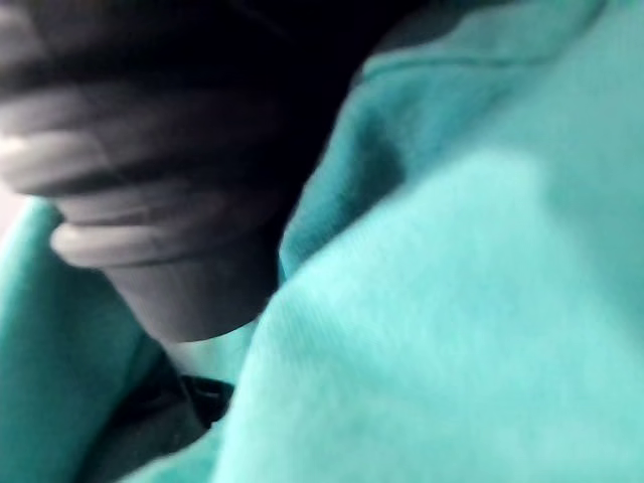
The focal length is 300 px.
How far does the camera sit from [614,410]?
0.036m

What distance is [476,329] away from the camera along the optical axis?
4.2 centimetres

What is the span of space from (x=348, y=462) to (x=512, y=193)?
52mm

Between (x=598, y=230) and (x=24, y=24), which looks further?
(x=24, y=24)

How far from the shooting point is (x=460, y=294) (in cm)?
4.1

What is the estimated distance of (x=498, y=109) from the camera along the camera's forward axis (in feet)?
0.171

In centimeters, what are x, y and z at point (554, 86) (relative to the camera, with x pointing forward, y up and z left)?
(6.5, 3.6, -5.2)

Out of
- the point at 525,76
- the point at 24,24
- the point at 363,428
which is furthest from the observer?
the point at 24,24

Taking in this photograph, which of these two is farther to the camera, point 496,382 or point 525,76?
point 525,76

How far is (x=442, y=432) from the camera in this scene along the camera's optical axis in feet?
0.129

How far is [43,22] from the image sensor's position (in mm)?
84

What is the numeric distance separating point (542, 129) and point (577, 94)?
1.8cm

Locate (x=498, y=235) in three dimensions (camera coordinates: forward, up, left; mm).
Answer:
(50, 3, -31)

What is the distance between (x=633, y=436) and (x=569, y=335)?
0.041 ft

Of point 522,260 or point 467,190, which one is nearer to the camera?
point 467,190

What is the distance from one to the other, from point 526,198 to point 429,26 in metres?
0.039

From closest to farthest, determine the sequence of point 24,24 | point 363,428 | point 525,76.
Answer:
point 363,428, point 525,76, point 24,24

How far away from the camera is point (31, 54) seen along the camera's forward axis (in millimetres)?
90

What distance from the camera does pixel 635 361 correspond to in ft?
0.108

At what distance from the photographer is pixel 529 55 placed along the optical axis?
57 millimetres

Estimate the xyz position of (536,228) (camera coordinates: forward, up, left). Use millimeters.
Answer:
(71, 6, -52)

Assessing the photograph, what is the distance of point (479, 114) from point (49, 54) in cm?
12.1

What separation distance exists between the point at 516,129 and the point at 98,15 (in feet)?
0.367
